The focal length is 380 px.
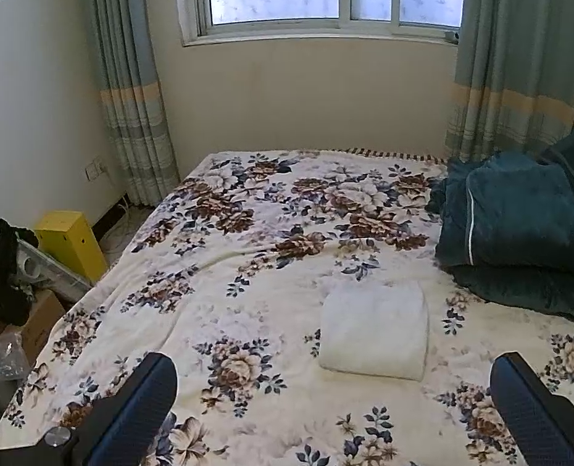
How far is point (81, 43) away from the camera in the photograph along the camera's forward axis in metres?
1.72

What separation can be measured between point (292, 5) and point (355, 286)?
1469 millimetres

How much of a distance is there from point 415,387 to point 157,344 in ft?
2.10

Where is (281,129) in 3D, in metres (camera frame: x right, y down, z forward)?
(-0.037, -0.536, 1.926)

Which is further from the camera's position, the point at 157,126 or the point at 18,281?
the point at 157,126

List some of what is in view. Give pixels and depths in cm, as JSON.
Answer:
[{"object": "white garment", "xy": [375, 331], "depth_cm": 88.0}, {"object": "floral bedspread", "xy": [268, 441], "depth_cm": 68.8}, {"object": "yellow box", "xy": [73, 242], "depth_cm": 163.7}]

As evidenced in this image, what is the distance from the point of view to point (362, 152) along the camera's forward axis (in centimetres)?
163.2

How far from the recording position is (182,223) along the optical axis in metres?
1.33

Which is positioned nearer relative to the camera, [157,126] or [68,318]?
[68,318]

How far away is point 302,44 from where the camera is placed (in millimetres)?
1621

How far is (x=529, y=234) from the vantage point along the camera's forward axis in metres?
0.81

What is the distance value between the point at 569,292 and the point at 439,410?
0.48 meters

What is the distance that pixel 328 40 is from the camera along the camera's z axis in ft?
5.17

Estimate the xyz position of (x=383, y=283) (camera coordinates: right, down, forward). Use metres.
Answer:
(0.265, 0.140, 1.011)

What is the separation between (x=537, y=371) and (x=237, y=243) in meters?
0.94

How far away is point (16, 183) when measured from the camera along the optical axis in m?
1.54

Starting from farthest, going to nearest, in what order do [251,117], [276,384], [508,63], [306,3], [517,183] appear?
[251,117], [306,3], [508,63], [517,183], [276,384]

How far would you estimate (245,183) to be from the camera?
1.49 metres
